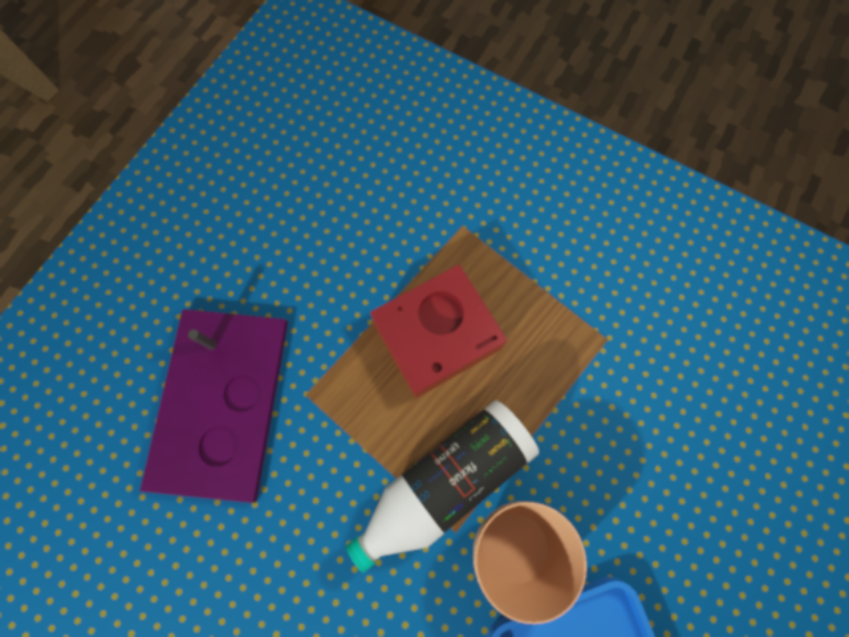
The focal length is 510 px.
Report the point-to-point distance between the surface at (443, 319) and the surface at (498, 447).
14.9 cm
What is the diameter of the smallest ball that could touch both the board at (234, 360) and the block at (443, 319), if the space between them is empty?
9.8 cm
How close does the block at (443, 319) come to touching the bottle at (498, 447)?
4.6 cm
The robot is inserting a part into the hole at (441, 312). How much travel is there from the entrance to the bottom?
1.5 cm
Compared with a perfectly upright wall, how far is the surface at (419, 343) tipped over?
90°
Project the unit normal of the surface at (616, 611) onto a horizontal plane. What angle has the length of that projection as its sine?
0°
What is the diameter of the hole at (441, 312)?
4.8 cm
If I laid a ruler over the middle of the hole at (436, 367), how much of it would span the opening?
1.1 cm
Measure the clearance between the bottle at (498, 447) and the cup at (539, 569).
1.4 cm
